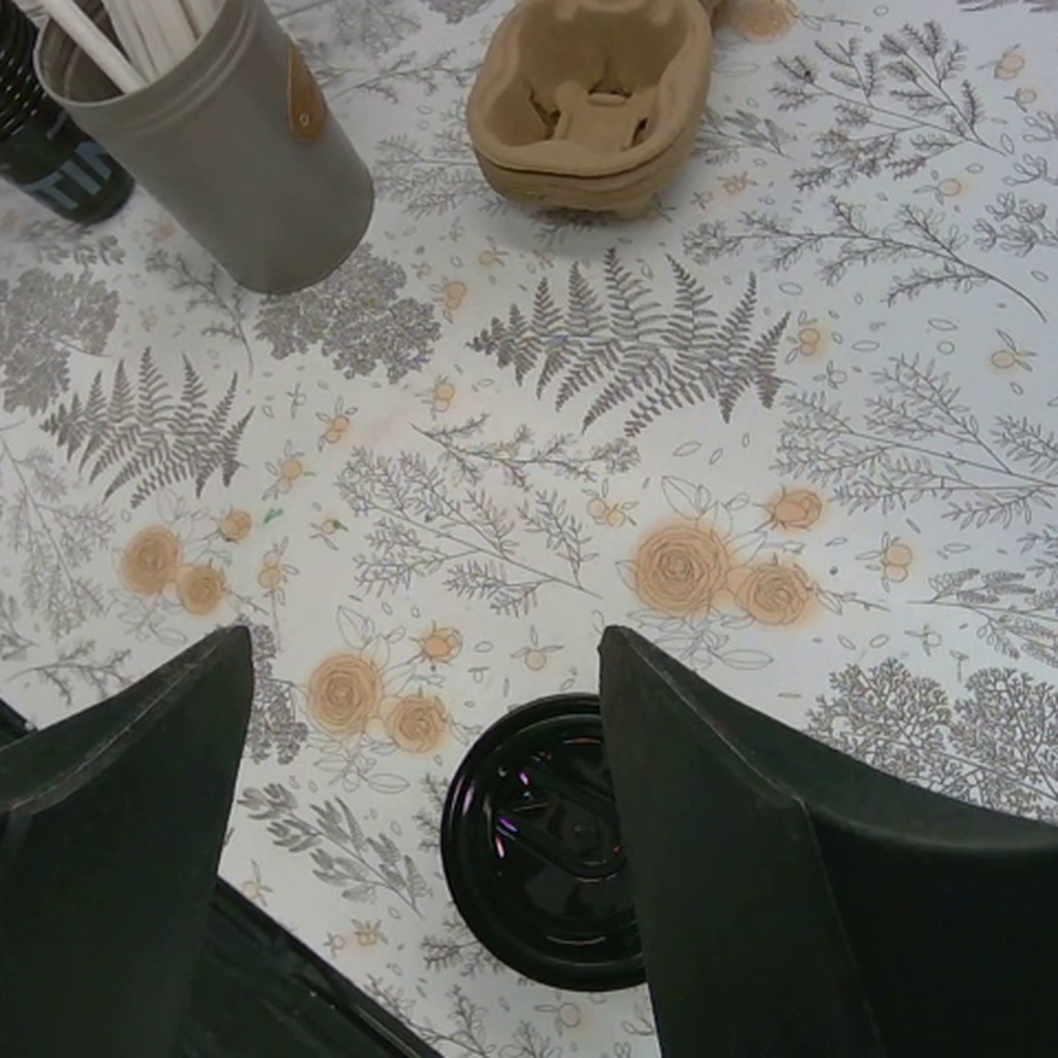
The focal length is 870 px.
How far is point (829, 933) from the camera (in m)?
0.064
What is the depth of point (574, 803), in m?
0.284
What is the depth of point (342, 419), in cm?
47.4
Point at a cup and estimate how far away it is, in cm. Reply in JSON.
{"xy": [232, 137], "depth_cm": 40.6}
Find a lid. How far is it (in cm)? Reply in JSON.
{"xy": [530, 832], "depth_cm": 28.2}
